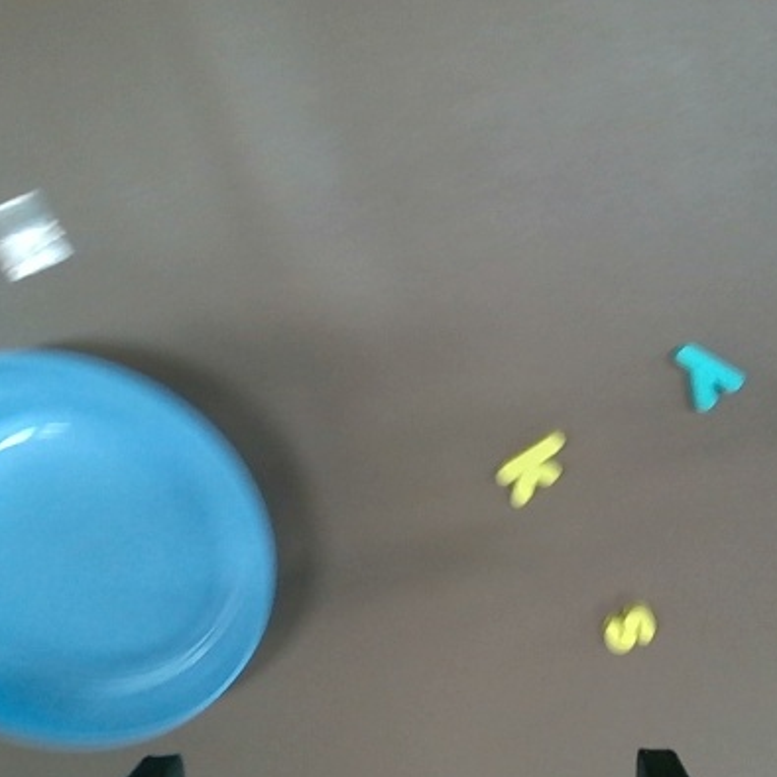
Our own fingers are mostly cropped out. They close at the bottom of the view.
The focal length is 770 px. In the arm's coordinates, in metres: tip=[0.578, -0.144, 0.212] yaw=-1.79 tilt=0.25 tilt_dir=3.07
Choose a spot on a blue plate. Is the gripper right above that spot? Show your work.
Blue plate: pixel (56, 559)
Spot straight below the gripper: (423, 459)
Gap right in the image ≈ -0.181 m
Gap up in the image ≈ -0.041 m
Image right, in the arm's axes = (cos(yaw), sin(yaw)) = (cos(-1.79), sin(-1.79)) = (-0.217, -0.976)
Image up, in the arm's axes = (-sin(yaw), cos(yaw)) = (0.976, -0.217)
Move = gap right * image right + gap up * image up = -0.181 * (-0.217, -0.976) + (-0.041) * (0.976, -0.217) = (-0.001, 0.186) m
Goal = tip + move = (0.578, -0.144) + (-0.001, 0.186) = (0.577, 0.042) m
Length of the move = sqrt((-0.001)^2 + 0.186^2) = 0.186 m
Lined up (within 0.02 m)? 0.186 >= 0.02, so no
